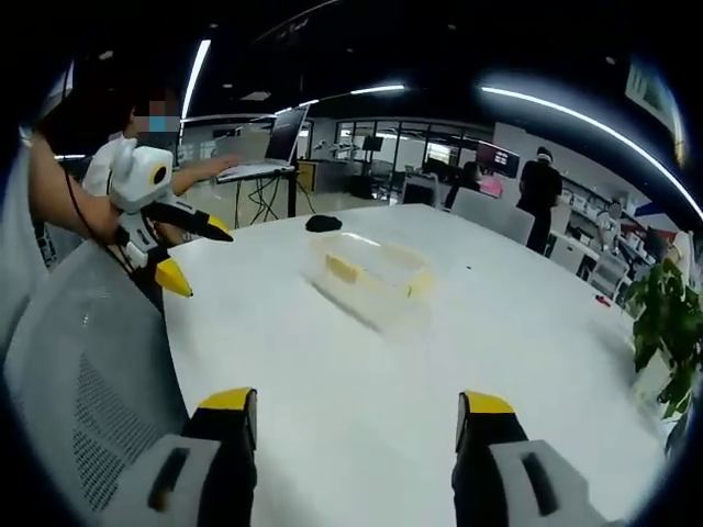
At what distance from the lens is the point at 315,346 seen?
268mm

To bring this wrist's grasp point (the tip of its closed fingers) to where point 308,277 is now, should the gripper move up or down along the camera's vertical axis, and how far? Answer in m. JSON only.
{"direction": "up", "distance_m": 0.061}

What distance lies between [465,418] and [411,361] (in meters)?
0.188

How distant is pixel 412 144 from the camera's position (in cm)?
478.5

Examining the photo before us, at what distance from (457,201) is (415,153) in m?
4.690

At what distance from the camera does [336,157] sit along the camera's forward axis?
16.857 feet

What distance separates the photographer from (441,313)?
13.82 inches

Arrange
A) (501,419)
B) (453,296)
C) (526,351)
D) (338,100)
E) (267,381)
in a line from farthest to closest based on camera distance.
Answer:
1. (338,100)
2. (453,296)
3. (526,351)
4. (267,381)
5. (501,419)

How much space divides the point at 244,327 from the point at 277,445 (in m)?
0.164

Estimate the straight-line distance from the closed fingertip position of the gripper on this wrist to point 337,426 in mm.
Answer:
100

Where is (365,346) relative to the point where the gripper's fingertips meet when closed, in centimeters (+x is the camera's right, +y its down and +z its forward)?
(0.4, 2.6, 14.9)

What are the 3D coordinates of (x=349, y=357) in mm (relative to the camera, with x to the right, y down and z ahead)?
(-4, 90, 259)

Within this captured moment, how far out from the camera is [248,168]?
711 mm

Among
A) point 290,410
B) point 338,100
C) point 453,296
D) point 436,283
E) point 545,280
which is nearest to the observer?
point 290,410

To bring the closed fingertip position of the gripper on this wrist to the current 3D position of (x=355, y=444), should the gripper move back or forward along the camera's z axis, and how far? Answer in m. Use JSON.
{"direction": "forward", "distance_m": 0.041}

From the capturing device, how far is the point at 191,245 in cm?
46.8

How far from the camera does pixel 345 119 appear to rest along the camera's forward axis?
4996mm

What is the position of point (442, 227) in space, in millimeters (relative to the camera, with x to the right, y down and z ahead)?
(333, -197, 805)

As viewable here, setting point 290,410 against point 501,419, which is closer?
point 501,419

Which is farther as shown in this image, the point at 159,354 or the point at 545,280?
the point at 545,280

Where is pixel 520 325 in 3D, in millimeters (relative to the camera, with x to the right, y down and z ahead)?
(306, 83, 339)

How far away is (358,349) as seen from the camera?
27.2cm

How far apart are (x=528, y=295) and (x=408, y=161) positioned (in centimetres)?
543.7

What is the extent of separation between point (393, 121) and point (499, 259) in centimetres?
569.4

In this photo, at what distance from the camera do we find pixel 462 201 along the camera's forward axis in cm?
106.7

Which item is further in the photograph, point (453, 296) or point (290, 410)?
point (453, 296)

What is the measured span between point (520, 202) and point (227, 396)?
105.26 inches
